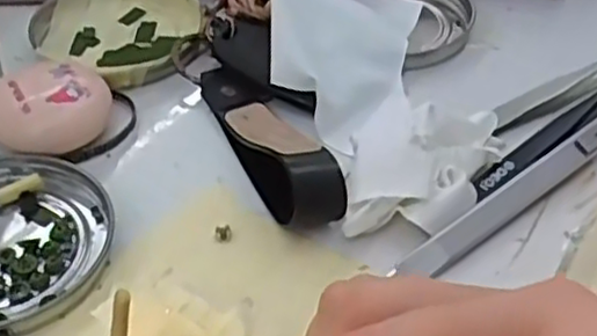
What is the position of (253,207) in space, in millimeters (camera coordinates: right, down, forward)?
(-17, 15, 297)

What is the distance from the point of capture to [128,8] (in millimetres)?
394

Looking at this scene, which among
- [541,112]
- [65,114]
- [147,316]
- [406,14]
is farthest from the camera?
[406,14]

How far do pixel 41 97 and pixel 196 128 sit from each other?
0.06 metres

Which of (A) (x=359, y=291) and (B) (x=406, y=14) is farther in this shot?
(B) (x=406, y=14)

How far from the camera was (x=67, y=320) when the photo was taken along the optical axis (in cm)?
26.2

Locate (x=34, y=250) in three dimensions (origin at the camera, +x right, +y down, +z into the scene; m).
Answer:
(-0.093, 0.029, 0.277)

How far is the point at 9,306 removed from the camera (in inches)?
10.32

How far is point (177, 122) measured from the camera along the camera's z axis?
0.33 meters

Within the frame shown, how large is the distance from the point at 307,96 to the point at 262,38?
0.04 metres

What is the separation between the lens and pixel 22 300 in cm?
26.4

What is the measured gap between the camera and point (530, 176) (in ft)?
0.99

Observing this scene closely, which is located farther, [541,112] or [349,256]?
[541,112]

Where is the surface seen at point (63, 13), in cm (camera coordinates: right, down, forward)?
(-11.5, -7.5, 38.5)

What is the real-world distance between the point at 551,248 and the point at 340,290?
0.468ft

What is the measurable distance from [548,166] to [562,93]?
0.05m

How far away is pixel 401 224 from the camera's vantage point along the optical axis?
281mm

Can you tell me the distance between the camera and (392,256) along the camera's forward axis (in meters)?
0.28

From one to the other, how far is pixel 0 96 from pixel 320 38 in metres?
0.13

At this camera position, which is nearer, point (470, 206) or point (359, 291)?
point (359, 291)

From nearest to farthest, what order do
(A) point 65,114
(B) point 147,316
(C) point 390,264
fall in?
(B) point 147,316, (C) point 390,264, (A) point 65,114

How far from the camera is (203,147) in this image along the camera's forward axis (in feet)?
1.05

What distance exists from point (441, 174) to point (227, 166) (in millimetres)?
83
